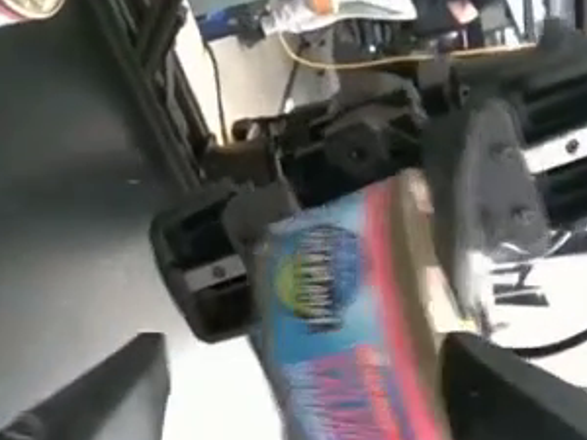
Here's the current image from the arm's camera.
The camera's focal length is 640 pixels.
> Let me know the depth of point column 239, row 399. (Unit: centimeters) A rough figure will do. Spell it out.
Sixty-two centimetres
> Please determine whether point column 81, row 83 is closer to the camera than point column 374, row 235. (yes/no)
No
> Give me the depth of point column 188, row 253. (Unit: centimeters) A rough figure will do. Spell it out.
Twenty-seven centimetres
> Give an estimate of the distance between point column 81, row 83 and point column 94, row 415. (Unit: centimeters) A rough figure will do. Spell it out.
Forty-one centimetres
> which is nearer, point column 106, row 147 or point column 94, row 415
Point column 94, row 415
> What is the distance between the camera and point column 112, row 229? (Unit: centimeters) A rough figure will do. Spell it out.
Forty-five centimetres
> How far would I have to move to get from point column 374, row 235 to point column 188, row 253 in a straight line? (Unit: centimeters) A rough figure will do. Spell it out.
Thirteen centimetres
